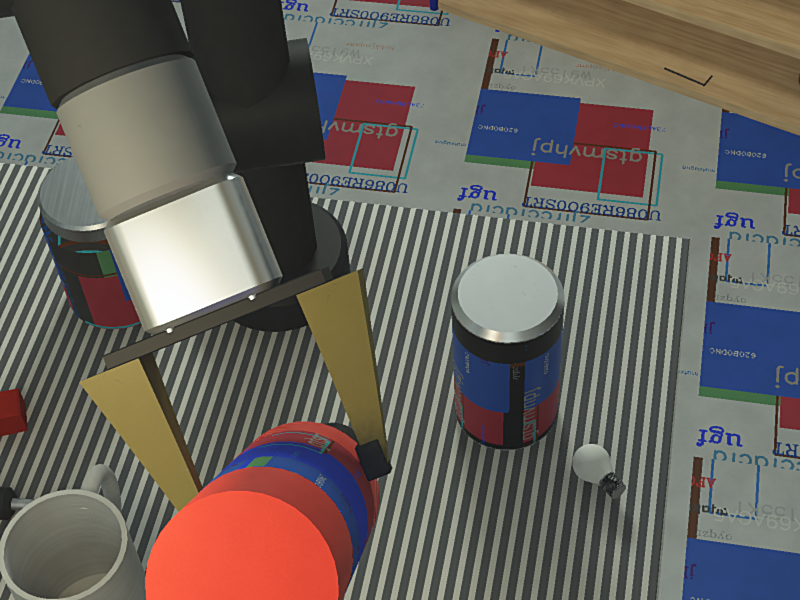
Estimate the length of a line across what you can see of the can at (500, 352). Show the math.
Physical size ≈ 6.3 cm
Edge pixels: (453, 352), (560, 352)
Apparent size = 560 - 453 = 107 px
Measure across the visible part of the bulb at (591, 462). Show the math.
Physical size ≈ 3.4 cm
Edge pixels: (575, 452), (623, 483)
Apparent size = √((623 - 575)² + (483 - 452)²) = 57 px
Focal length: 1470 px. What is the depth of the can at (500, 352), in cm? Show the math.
Depth = focal length × physical size / apparent size = 1470 × 6.3 / 107 = 86.6 cm
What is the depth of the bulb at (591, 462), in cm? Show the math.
Depth = focal length × physical size / apparent size = 1470 × 3.4 / 57 = 87.7 cm
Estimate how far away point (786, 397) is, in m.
1.919
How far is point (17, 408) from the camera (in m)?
0.940
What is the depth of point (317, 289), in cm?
54.7
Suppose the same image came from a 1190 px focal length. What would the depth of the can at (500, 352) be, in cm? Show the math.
Depth = focal length × physical size / apparent size = 1190 × 6.3 / 107 = 70.1 cm
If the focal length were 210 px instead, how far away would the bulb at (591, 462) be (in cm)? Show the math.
Depth = focal length × physical size / apparent size = 210 × 3.4 / 57 = 12.5 cm
